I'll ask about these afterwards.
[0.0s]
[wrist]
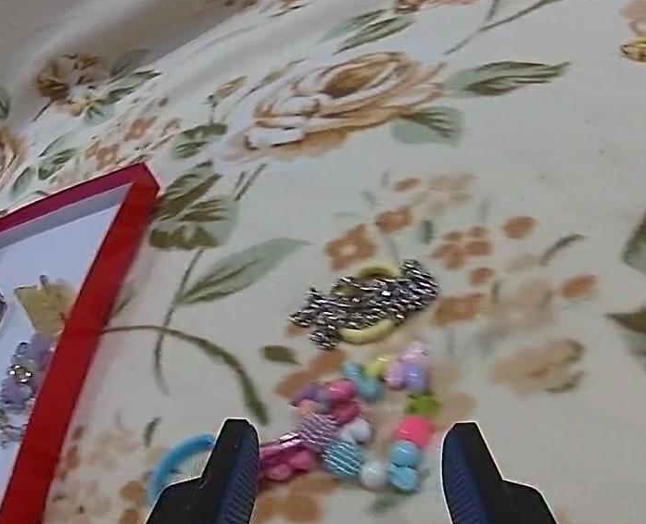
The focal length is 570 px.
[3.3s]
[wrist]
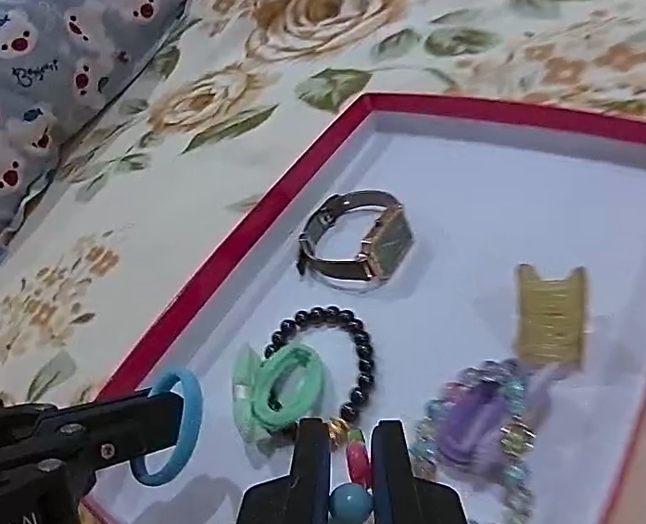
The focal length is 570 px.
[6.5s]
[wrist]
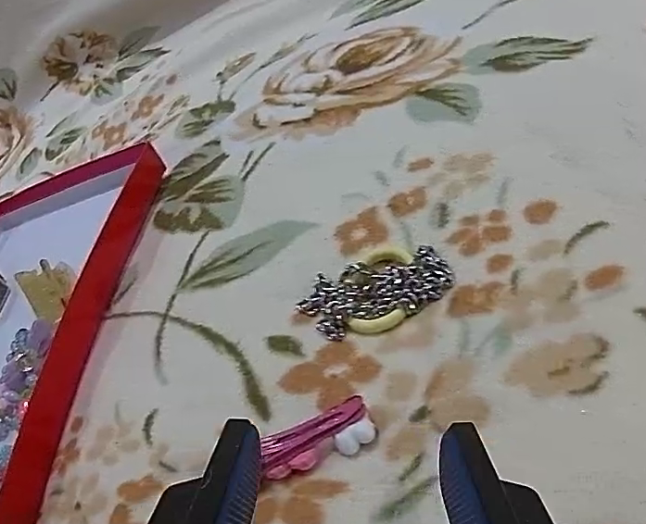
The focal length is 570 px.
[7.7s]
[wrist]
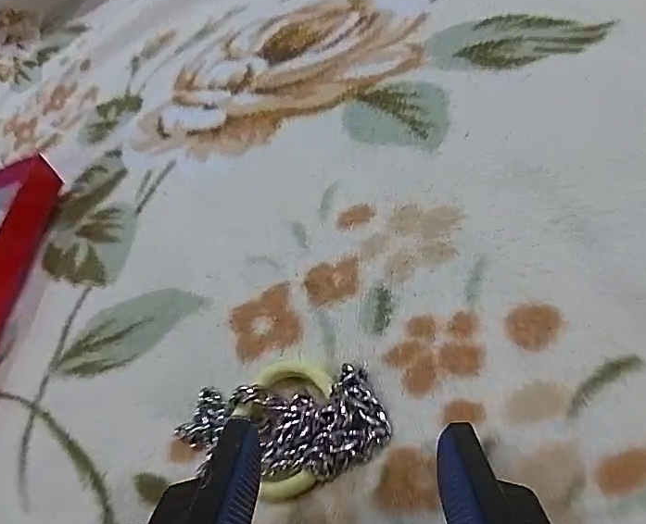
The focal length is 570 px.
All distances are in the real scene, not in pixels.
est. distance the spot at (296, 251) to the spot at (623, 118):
11.5 cm.
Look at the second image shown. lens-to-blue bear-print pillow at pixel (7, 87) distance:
54.5 cm.
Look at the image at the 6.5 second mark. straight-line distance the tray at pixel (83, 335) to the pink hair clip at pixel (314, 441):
17.7 cm.
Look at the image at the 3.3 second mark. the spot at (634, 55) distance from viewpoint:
33.5 cm.
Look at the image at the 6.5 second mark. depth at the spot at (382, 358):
20.9 cm.
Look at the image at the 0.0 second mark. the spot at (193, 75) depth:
52.6 cm.
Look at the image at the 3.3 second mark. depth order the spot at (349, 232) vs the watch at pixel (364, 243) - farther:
The spot at (349, 232).
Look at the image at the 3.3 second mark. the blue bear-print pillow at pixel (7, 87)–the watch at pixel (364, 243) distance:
50.0 cm.
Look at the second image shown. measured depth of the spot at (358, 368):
24.3 cm.
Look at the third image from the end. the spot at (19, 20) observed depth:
55.5 cm.
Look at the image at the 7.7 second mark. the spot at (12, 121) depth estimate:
44.3 cm.
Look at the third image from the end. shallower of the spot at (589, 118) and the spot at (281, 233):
The spot at (589, 118).
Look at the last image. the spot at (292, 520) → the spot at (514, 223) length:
10.1 cm.
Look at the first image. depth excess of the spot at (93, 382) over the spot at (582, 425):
14.2 cm.
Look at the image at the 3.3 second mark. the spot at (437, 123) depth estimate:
33.9 cm.
